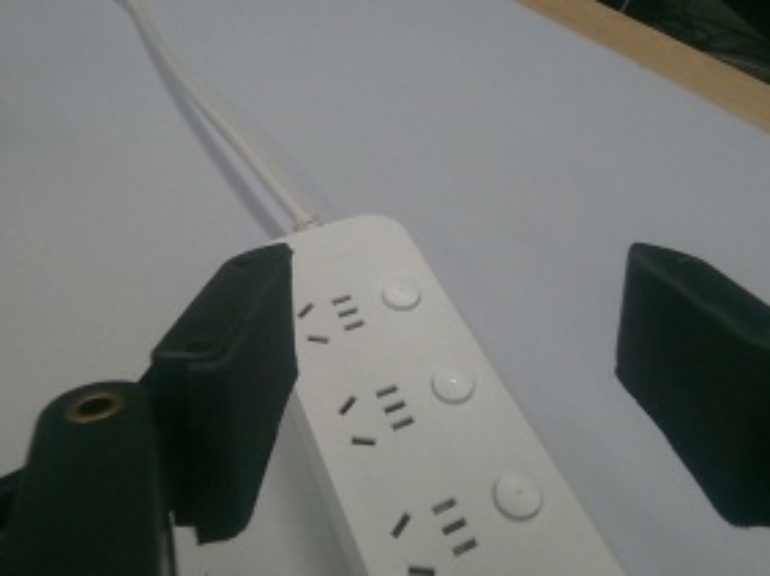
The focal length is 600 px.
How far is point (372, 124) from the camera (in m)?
0.35
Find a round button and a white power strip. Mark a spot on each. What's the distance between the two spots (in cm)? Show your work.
Round button: pixel (514, 490), depth: about 18.2 cm
White power strip: pixel (451, 500), depth: about 18.0 cm
Offset in the image plane: about 2.0 cm
Depth offset = 18.2 - 18.0 = 0.2 cm
Straight-line distance = sqrt(offset in the image plane^2 + depth offset^2) = sqrt(2.0^2 + 0.2^2) = 2.0 cm
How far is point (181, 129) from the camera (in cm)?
33.7
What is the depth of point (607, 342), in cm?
26.2
